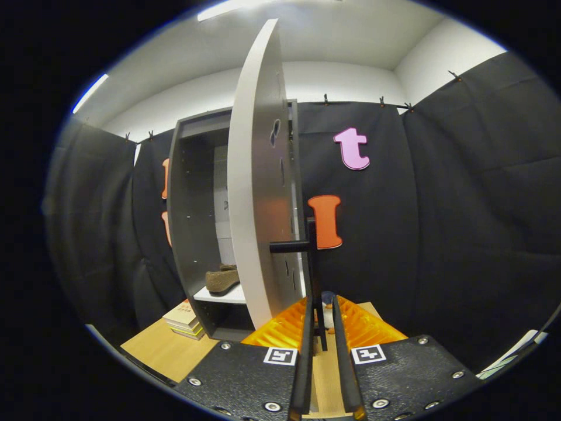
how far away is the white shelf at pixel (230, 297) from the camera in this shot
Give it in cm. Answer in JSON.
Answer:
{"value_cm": 47.1}
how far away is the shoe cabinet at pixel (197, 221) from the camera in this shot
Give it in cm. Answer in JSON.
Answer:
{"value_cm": 62.0}
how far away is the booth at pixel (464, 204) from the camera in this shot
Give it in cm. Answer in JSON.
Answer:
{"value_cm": 55.2}
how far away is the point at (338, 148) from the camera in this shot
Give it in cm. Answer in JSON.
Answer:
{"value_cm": 96.7}
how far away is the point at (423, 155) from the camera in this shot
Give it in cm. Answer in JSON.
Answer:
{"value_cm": 75.7}
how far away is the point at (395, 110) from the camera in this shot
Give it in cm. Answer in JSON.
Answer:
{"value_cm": 85.3}
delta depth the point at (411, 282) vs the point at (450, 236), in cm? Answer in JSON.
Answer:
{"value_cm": 18.0}
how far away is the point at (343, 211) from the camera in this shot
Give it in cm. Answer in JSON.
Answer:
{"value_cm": 94.6}
